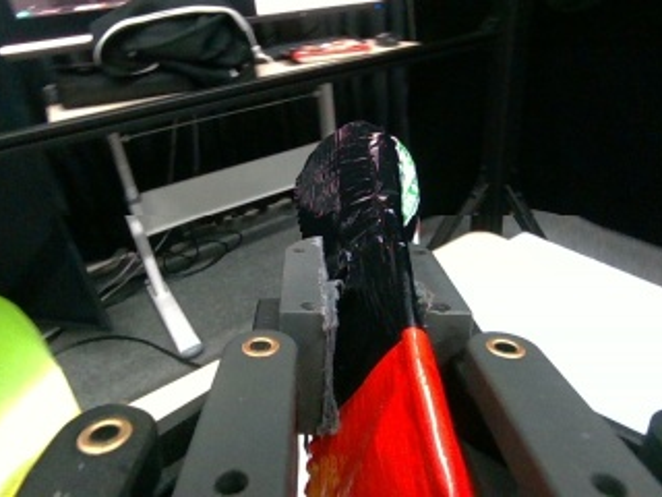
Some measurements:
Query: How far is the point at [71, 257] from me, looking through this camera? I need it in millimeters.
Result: around 1167 mm
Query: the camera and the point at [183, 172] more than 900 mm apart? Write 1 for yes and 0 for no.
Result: 1
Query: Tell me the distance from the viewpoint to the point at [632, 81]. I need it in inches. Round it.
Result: around 43 in
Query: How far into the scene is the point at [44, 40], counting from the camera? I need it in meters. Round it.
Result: around 1.16 m
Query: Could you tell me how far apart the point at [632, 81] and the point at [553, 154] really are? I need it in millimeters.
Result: around 282 mm
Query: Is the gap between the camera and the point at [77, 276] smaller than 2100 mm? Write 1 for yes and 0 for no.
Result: 1
